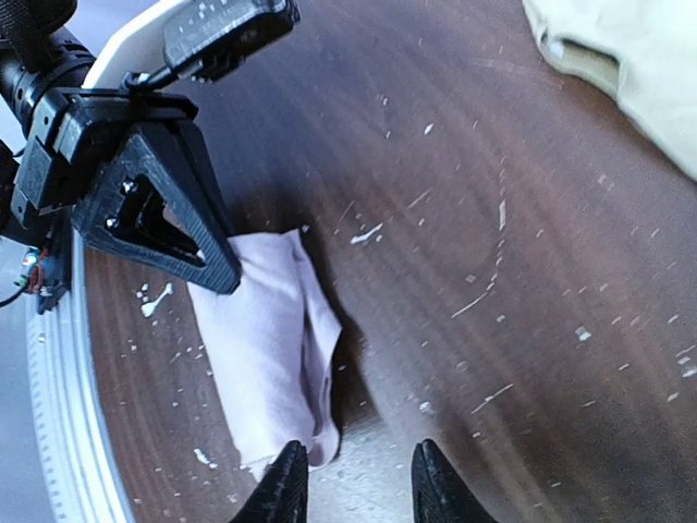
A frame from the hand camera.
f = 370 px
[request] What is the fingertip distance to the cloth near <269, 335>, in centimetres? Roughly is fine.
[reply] It's 7 centimetres.
